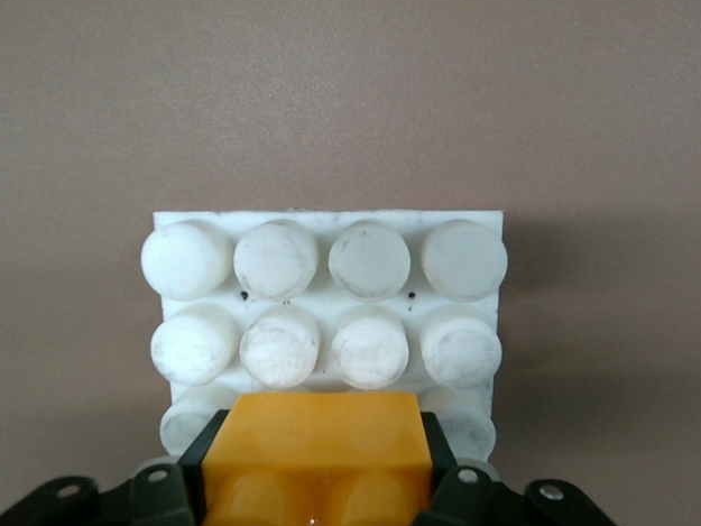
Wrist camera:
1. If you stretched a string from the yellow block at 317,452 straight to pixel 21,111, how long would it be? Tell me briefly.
Pixel 21,111 lies at a distance from the yellow block at 317,452 of about 15.9 centimeters.
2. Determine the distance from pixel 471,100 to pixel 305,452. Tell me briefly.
The straight-line distance between pixel 471,100 and pixel 305,452 is 12.4 centimeters.
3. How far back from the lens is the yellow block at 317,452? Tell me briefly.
The camera sees the yellow block at 317,452 at a depth of 11.0 centimeters.
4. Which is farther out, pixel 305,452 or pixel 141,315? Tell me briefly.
Depth comparison of pixel 305,452 and pixel 141,315: the farther is pixel 141,315.
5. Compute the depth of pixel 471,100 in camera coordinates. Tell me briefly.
In this image, the depth of pixel 471,100 is roughly 15.0 centimeters.
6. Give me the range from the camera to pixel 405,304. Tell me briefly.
The camera sees pixel 405,304 at a depth of 14.7 centimeters.
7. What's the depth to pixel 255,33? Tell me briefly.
Looking through the camera, pixel 255,33 is about 14.9 centimeters away.
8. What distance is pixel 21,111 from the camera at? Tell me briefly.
Pixel 21,111 is at a depth of 15.8 centimeters.
